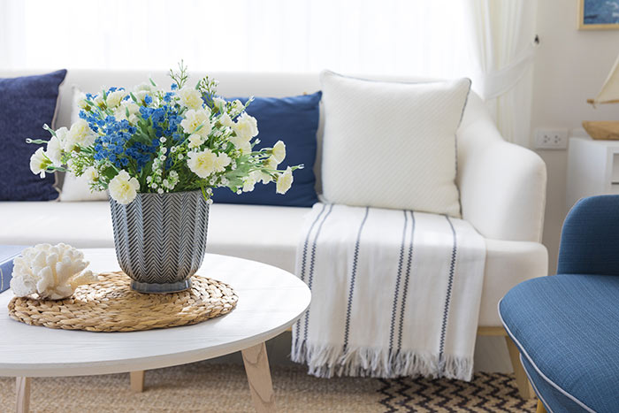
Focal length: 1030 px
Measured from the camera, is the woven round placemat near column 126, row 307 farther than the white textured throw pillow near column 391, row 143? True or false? False.
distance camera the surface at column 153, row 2 3.63 m.
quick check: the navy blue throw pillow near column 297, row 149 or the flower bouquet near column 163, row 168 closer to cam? The flower bouquet.
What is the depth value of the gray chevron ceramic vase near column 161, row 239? 1.93 m.
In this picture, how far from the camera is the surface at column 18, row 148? 3.14 m.
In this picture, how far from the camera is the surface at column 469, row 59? 3.51 m.
